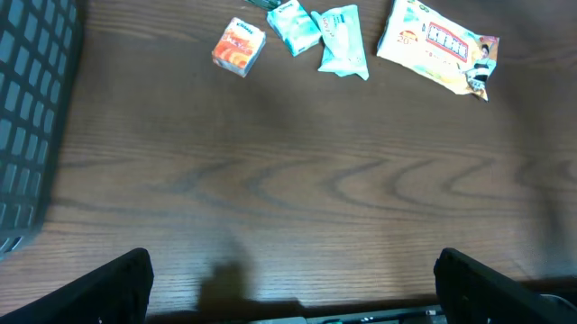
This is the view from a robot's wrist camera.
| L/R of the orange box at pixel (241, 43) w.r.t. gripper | left |
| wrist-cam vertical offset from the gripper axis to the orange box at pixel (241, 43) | up 4.1 cm |
